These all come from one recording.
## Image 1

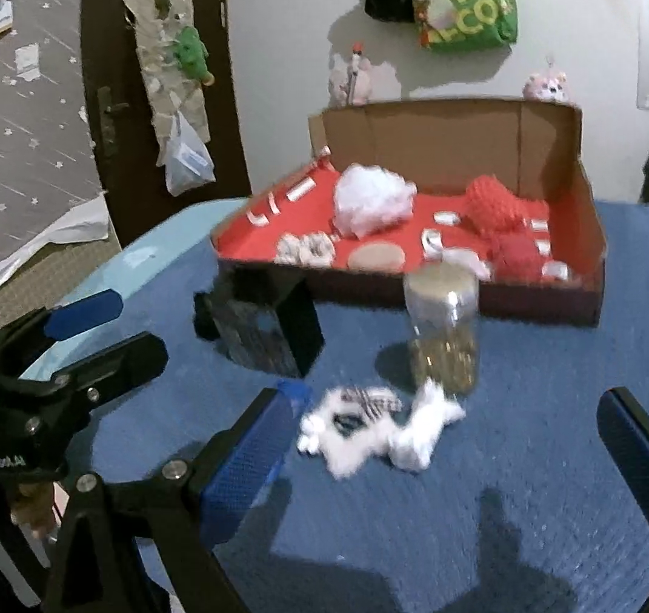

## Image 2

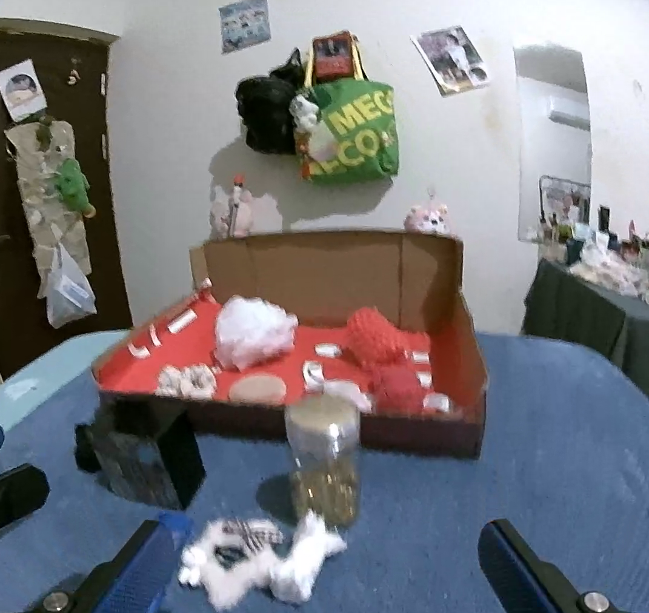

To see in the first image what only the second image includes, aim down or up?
Up
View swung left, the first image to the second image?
No
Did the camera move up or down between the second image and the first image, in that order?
Down
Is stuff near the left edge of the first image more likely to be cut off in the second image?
Yes
